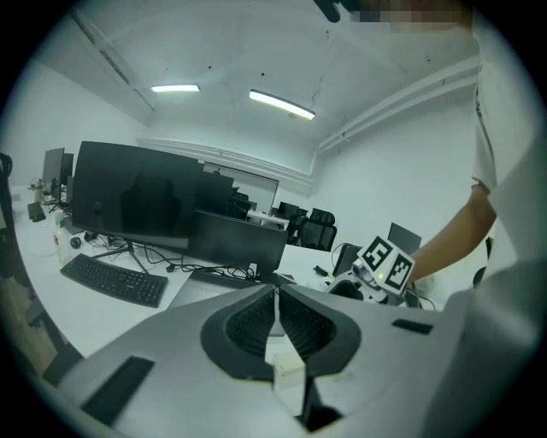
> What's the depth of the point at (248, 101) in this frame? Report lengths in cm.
The camera is 230.7 cm from the point at (248, 101).
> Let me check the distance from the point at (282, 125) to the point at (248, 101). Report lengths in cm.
I'd say 105.3 cm.
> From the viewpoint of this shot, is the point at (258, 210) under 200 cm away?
No
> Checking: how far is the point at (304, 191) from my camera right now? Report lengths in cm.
Close to 374.5 cm.
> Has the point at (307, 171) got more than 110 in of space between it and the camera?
Yes
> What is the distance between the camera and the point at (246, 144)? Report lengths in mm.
It's roughly 3133 mm from the lens.
